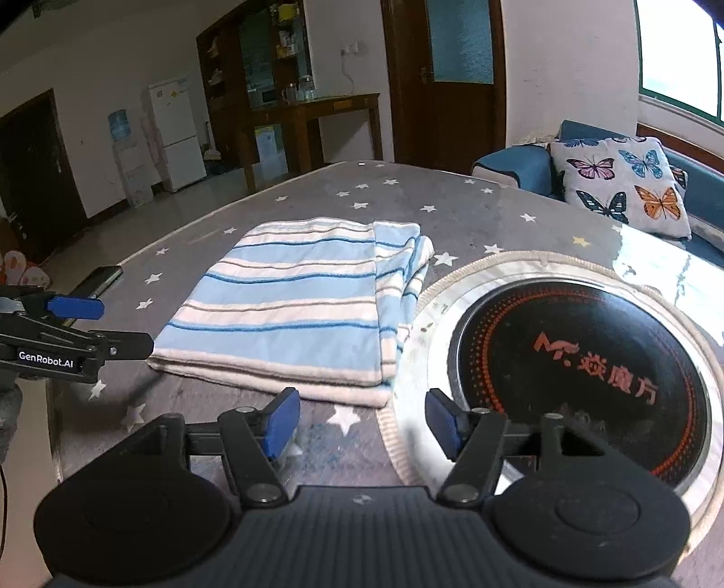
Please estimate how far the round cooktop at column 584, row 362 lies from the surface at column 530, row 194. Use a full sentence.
Measured point to point, the round cooktop at column 584, row 362 and the surface at column 530, row 194 are 0.375 m apart.

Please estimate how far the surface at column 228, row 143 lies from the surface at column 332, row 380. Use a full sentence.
Measured point to point, the surface at column 228, row 143 and the surface at column 332, row 380 are 4.448 m apart.

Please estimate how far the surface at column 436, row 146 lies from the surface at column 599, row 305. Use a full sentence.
Measured point to point, the surface at column 436, row 146 and the surface at column 599, row 305 are 2.313 m apart.

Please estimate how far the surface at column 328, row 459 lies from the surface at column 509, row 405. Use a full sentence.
Measured point to point, the surface at column 328, row 459 and the surface at column 509, row 405 are 0.120 m apart.

